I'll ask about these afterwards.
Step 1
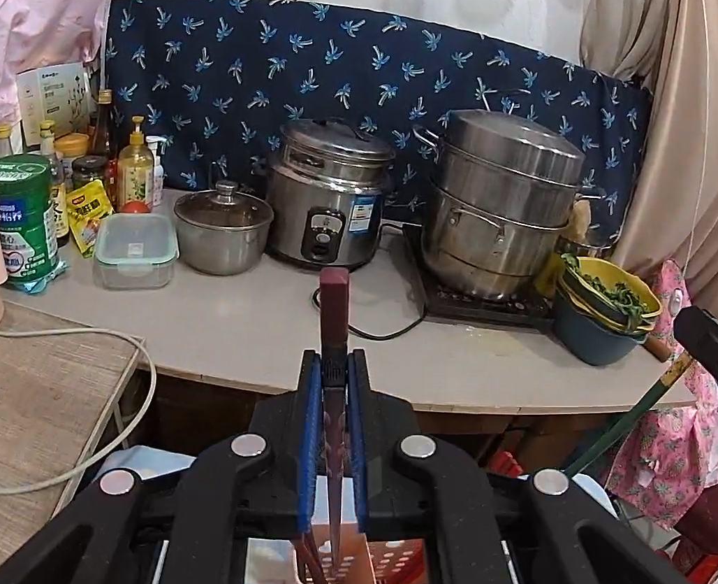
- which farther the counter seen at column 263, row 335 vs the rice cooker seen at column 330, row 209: rice cooker
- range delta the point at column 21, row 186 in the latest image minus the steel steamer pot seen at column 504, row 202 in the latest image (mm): -209
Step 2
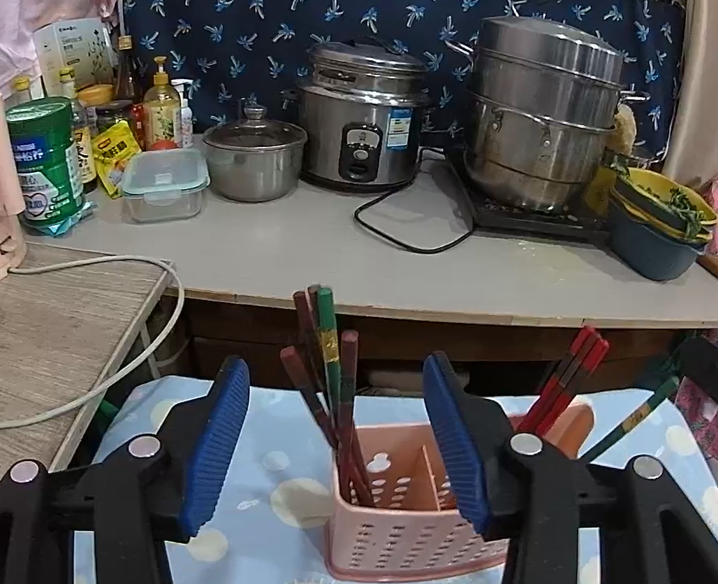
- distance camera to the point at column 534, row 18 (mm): 560
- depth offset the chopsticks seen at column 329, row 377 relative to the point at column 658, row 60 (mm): -548
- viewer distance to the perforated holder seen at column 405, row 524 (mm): 225
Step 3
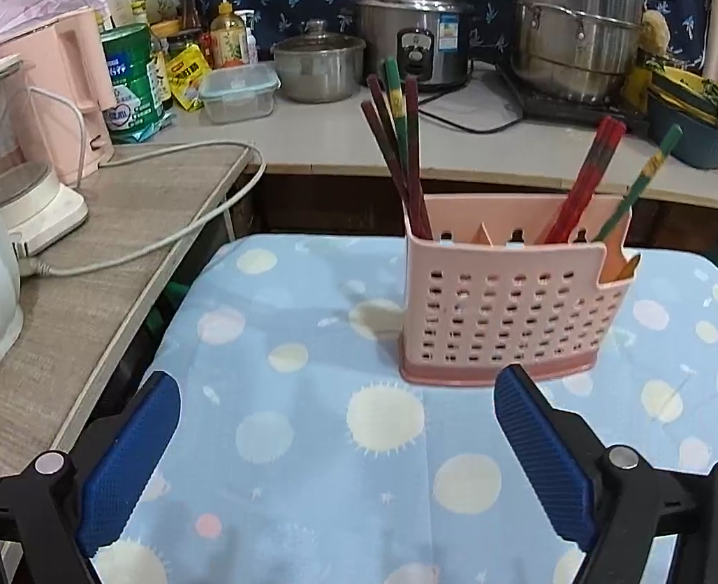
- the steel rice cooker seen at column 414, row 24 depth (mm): 691
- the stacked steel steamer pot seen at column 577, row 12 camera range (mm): 549
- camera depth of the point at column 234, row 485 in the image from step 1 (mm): 68
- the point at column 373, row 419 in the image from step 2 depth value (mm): 438
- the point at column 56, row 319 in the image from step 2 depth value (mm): 396
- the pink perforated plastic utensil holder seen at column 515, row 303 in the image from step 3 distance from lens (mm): 292
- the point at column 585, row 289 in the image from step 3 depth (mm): 285
